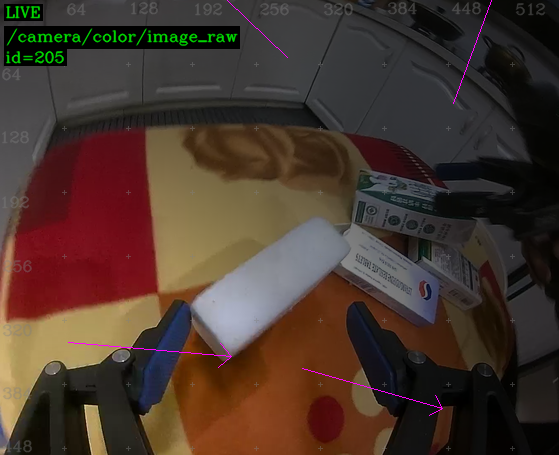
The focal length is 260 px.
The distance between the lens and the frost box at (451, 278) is 8.1 inches.
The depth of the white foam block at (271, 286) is 4.8 inches.
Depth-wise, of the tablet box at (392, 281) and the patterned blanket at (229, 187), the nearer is the tablet box.
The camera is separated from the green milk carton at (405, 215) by 8.2 inches.
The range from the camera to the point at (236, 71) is 43.9 inches.
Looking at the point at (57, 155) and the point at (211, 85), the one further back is the point at (211, 85).
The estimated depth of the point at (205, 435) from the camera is 4.2 inches.
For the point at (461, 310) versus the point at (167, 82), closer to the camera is the point at (461, 310).
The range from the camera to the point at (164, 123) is 41.6 inches.
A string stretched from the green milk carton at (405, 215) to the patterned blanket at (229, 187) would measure 6.2 inches.
